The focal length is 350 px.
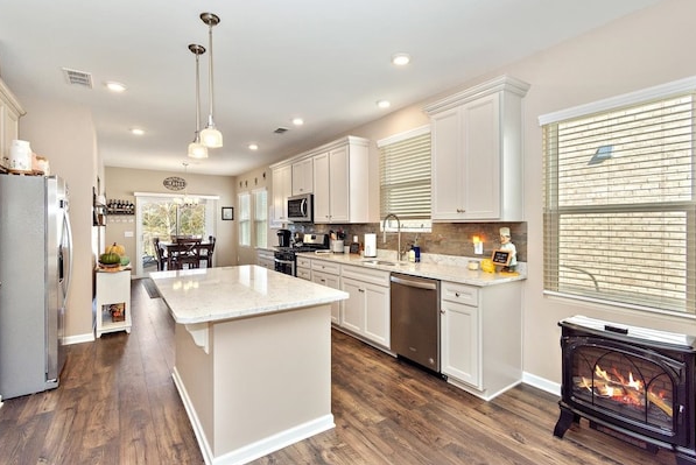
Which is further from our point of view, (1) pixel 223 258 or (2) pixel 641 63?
(1) pixel 223 258

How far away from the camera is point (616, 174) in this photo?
2.34 metres

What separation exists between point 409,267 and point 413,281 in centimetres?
32

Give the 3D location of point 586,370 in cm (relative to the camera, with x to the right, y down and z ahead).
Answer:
(142, 81, 208)

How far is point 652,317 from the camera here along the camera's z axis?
219 centimetres

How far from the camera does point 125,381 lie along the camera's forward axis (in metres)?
2.95

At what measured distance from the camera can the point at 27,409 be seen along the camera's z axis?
8.26ft

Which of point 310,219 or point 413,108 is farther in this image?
point 310,219

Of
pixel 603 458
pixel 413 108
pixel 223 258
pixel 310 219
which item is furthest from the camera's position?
pixel 223 258

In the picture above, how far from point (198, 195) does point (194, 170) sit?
0.65 m

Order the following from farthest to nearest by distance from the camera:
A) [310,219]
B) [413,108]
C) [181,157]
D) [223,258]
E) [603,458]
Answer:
1. [223,258]
2. [181,157]
3. [310,219]
4. [413,108]
5. [603,458]

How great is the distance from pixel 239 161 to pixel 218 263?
3.29 metres

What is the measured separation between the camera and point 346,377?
2999 millimetres

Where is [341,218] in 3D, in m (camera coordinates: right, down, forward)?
(-0.09, -0.19, 4.66)

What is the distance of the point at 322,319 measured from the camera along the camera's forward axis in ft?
7.33

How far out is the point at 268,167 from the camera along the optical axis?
7489 mm

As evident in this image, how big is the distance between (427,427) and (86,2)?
3.33 m

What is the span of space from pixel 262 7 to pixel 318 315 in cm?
193

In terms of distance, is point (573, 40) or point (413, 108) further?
point (413, 108)

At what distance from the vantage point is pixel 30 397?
106 inches

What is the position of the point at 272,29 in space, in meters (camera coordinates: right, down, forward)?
(-0.52, -1.38, 2.41)

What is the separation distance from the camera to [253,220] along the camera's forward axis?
28.0 feet

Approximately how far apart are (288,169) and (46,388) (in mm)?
4144
